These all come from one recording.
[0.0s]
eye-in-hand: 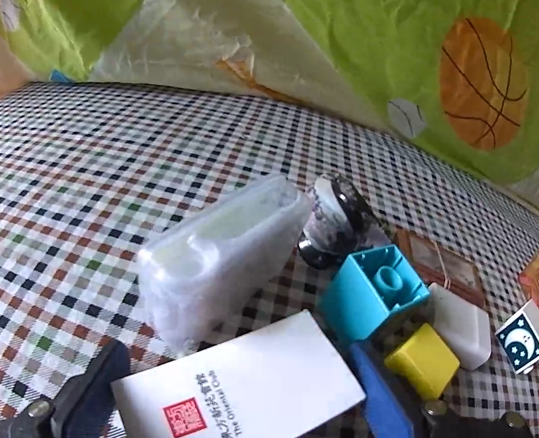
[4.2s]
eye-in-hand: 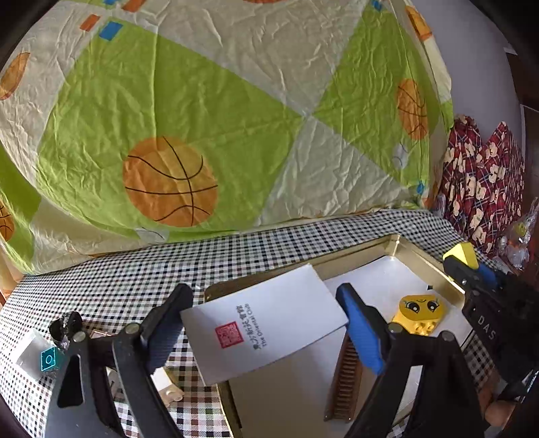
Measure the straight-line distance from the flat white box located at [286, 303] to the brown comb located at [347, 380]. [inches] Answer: The segment joining the flat white box located at [286, 303] and the brown comb located at [347, 380] has a length of 4.5 in.
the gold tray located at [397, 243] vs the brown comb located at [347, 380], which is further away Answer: Between the brown comb located at [347, 380] and the gold tray located at [397, 243], the one that lies farther from the camera is the gold tray.
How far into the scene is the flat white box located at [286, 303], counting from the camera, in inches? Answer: The flat white box located at [286, 303] lies at roughly 3.8 in from the camera.
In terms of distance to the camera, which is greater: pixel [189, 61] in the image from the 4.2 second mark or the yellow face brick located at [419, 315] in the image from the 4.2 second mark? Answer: Out of pixel [189, 61] in the image from the 4.2 second mark and the yellow face brick located at [419, 315] in the image from the 4.2 second mark, the one further from the camera is pixel [189, 61] in the image from the 4.2 second mark.
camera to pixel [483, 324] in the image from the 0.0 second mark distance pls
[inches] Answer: Seen from the camera, pixel [483, 324] in the image from the 0.0 second mark lies at a depth of 5.8 in.
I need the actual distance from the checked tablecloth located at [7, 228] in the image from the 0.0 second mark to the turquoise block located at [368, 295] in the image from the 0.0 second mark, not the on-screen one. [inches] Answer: From the checked tablecloth located at [7, 228] in the image from the 0.0 second mark to the turquoise block located at [368, 295] in the image from the 0.0 second mark it is 7.9 in.
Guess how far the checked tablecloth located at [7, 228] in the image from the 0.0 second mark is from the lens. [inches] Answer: The estimated depth of the checked tablecloth located at [7, 228] in the image from the 0.0 second mark from the camera is 5.4 in.
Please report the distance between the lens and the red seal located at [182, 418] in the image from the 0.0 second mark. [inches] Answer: Relative to the camera, the red seal located at [182, 418] in the image from the 0.0 second mark sits at a depth of 3.0 in.
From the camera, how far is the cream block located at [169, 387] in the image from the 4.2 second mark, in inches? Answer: The cream block located at [169, 387] in the image from the 4.2 second mark is at a depth of 4.9 in.
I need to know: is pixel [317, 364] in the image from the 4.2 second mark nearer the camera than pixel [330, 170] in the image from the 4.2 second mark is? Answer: Yes.
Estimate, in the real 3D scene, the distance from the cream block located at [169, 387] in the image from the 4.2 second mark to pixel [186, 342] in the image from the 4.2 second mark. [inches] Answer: Pixel [186, 342] in the image from the 4.2 second mark lies at a distance from the cream block located at [169, 387] in the image from the 4.2 second mark of about 2.9 in.
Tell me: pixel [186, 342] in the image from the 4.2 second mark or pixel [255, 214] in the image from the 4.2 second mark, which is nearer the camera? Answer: Checking pixel [186, 342] in the image from the 4.2 second mark against pixel [255, 214] in the image from the 4.2 second mark, the one with less depth is pixel [186, 342] in the image from the 4.2 second mark.
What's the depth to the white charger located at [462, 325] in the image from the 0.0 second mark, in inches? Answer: The white charger located at [462, 325] in the image from the 0.0 second mark appears at a camera distance of 5.7 in.
